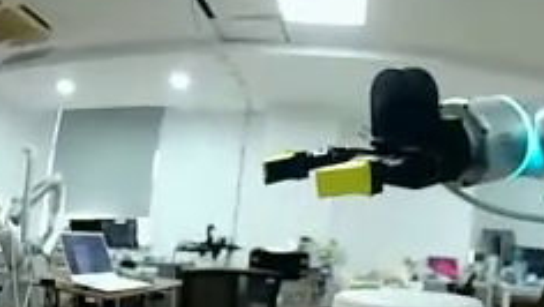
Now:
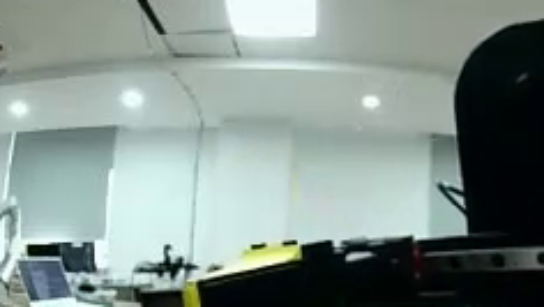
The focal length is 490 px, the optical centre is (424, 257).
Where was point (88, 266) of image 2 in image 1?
[131, 243]
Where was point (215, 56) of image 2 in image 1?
[264, 41]
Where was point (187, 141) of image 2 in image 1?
[235, 124]
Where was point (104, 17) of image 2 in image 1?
[154, 0]
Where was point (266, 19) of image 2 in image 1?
[315, 6]
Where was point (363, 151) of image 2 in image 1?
hidden
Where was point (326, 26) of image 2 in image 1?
[375, 16]
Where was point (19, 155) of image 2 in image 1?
[65, 133]
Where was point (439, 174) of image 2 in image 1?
hidden
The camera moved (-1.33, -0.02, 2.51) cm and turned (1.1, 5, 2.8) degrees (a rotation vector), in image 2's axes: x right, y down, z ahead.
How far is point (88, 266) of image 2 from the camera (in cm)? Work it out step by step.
Same point in image 1: (131, 243)
Lens distortion: too large to triangulate
Depth ≈ 407.8 cm
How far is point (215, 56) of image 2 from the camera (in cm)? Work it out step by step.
Same point in image 1: (264, 41)
Lens distortion: too large to triangulate
Depth ≈ 315.7 cm
